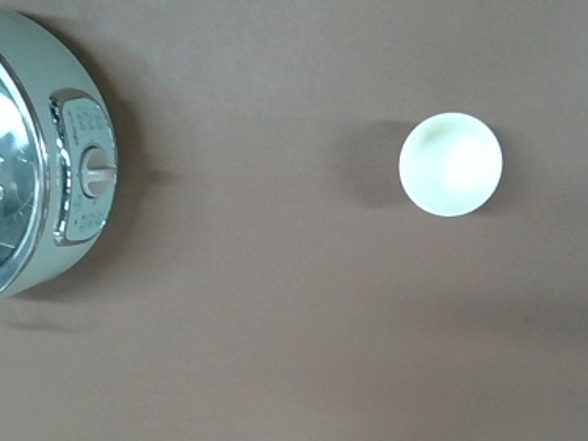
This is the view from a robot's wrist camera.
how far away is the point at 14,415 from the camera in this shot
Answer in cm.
64.9
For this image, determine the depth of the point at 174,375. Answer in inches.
24.2
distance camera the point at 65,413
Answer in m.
0.640
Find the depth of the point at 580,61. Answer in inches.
20.1
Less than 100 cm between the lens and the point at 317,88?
yep
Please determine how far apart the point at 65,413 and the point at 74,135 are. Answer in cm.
32.1
